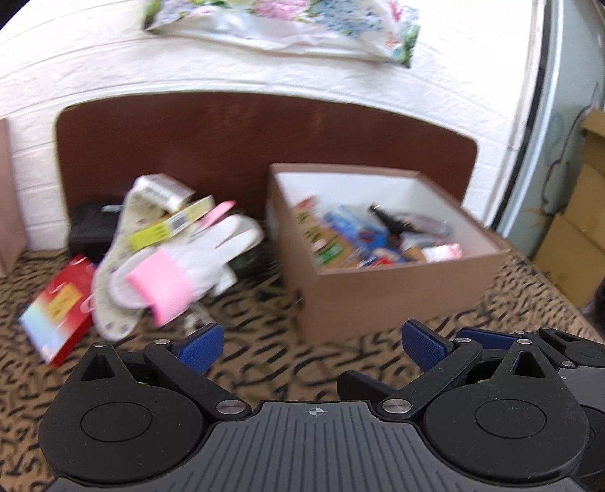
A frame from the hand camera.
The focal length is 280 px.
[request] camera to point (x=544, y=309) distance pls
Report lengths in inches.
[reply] 17 in.
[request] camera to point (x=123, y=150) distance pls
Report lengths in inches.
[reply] 14 in.
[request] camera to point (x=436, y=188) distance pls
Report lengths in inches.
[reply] 19 in.
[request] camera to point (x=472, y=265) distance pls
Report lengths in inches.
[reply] 12 in.
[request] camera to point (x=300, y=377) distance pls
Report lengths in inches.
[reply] 11 in.
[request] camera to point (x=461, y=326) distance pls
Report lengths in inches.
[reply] 15 in.
